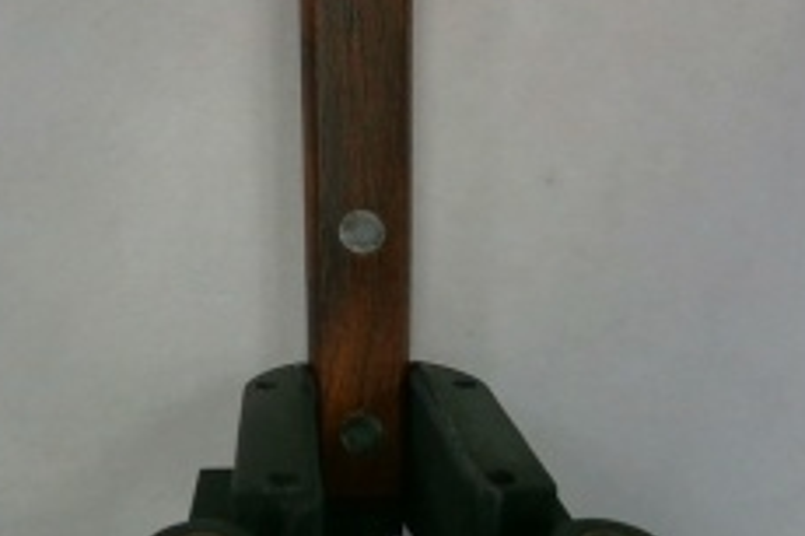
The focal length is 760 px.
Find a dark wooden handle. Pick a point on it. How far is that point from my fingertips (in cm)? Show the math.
Where the fingertips would meet: pixel (361, 426), depth ≈ 11.4 cm
Dark wooden handle: pixel (351, 85), depth ≈ 8.8 cm
Forward = object depth - fingertip depth = 8.8 - 11.4 = -2.6 cm
Right of the fingertips ≈ -0.3 cm
Down from the fingertips ≈ -4.1 cm
Total distance = √(forward² + right² + down²) = √((-2.6)² + (-0.3)² + (-4.1)²) = 4.9 cm
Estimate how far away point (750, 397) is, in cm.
11.5
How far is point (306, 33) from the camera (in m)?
0.091
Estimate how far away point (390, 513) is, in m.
0.091
